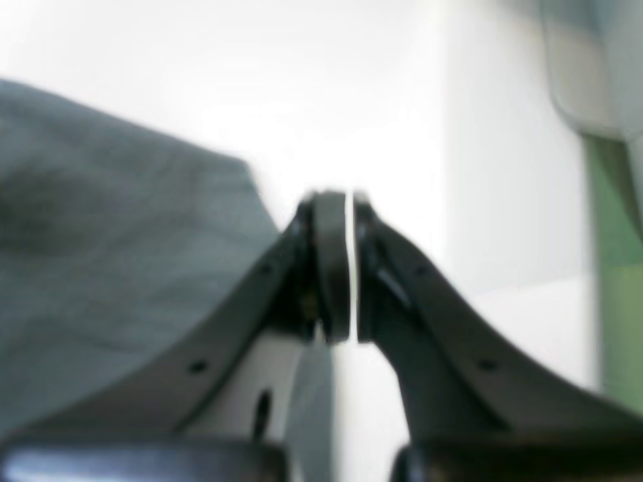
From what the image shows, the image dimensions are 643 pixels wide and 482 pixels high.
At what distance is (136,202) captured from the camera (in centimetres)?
21.8

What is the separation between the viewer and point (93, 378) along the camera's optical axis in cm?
17.5

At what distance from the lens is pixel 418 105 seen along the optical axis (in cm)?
27.1

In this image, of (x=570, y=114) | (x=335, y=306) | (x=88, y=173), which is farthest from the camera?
(x=570, y=114)

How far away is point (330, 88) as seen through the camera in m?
0.265

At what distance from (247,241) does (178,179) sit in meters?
0.056

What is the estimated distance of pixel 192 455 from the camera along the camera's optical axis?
0.125ft

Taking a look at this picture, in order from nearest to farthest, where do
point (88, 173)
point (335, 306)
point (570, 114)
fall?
point (335, 306)
point (88, 173)
point (570, 114)

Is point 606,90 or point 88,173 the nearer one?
point 88,173

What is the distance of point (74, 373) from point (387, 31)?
0.306m

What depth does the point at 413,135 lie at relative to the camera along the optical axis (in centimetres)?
26.1

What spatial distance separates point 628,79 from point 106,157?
1.386 ft

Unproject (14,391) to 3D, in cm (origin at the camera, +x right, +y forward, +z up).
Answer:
(-14.1, 17.8, -6.9)

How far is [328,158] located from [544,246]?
0.531 ft

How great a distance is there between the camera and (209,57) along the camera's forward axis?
10.19 inches

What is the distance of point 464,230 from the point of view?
0.790ft

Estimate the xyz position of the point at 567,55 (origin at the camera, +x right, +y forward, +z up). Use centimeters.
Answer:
(22.3, 31.5, 16.8)

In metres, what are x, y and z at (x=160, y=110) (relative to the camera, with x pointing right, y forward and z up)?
(-0.101, 0.239, 0.083)

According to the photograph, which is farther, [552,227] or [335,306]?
[552,227]

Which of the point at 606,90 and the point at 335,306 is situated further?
the point at 606,90

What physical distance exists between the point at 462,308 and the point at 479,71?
29.0 centimetres

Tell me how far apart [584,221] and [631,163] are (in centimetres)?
8.5

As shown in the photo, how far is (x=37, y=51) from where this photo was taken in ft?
0.784
